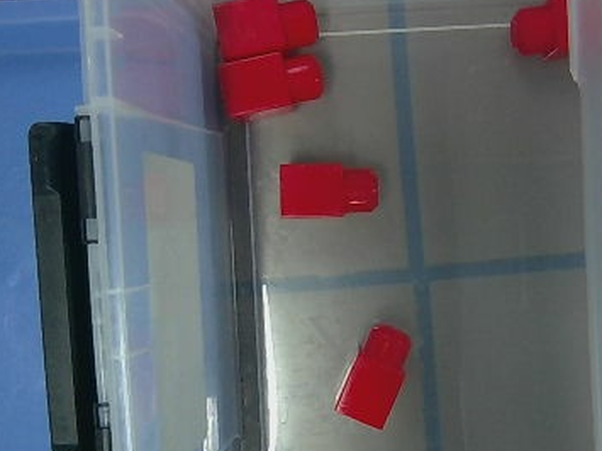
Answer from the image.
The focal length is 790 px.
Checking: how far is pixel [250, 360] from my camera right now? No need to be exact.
approximately 49 centimeters
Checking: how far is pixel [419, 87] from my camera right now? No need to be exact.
approximately 49 centimeters
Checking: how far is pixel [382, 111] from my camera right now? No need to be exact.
approximately 49 centimeters
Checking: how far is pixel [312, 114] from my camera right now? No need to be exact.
approximately 49 centimeters
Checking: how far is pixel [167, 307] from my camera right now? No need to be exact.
approximately 37 centimeters
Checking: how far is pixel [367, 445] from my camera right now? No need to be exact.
approximately 49 centimeters
